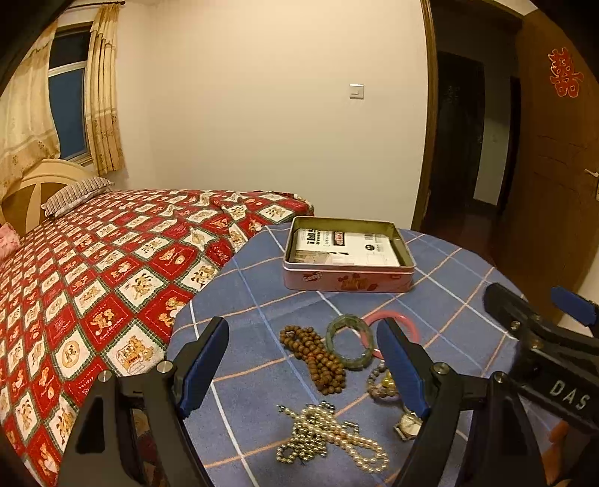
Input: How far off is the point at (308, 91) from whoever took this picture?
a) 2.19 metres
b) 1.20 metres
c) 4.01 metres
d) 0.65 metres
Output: b
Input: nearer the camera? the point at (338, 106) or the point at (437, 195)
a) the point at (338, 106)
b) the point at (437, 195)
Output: a
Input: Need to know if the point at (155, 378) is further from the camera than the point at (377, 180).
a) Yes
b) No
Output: b
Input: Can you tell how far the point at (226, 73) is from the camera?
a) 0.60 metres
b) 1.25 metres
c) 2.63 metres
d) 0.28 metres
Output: b
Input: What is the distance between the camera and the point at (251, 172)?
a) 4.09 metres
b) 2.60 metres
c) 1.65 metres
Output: c
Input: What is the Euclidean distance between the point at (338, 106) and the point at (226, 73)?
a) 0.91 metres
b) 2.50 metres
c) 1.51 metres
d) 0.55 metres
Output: a
